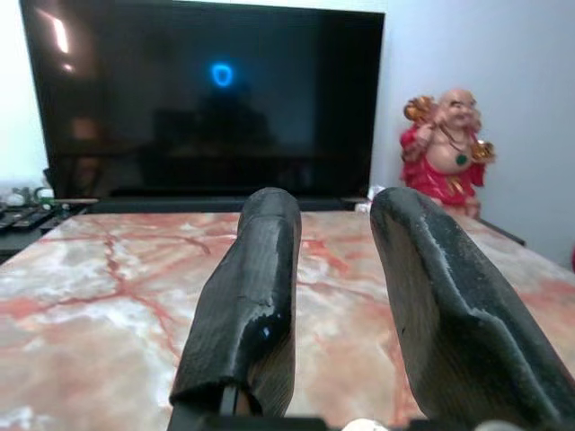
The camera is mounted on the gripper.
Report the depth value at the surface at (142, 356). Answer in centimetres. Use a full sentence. Looking through the camera, the surface at (142, 356) is about 36.5 centimetres away.
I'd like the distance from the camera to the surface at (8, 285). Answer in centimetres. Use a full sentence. The z-distance from the camera to the surface at (8, 285) is 49.4 centimetres.
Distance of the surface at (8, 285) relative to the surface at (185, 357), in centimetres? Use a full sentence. A straight line from the surface at (185, 357) to the surface at (8, 285) would be 57.4 centimetres long.
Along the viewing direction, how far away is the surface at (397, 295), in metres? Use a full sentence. From where the picture was taken, the surface at (397, 295) is about 0.087 metres away.
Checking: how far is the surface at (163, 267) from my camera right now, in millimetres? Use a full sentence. The camera is separated from the surface at (163, 267) by 555 millimetres.
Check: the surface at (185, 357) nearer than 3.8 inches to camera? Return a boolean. true
